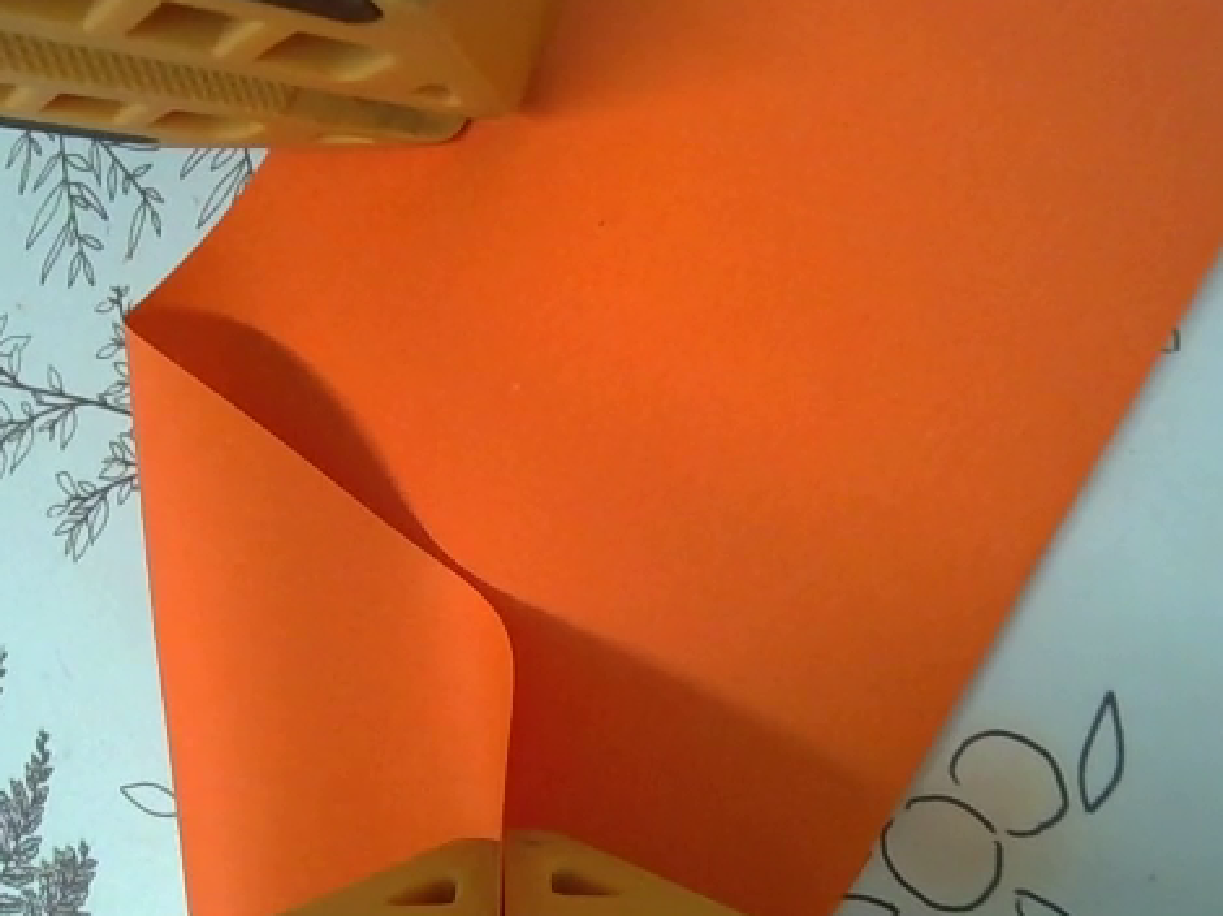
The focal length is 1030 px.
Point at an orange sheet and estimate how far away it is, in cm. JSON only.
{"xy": [722, 373], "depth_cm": 9.8}
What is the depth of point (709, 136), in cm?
10.2
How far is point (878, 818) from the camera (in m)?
0.088
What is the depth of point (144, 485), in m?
0.125
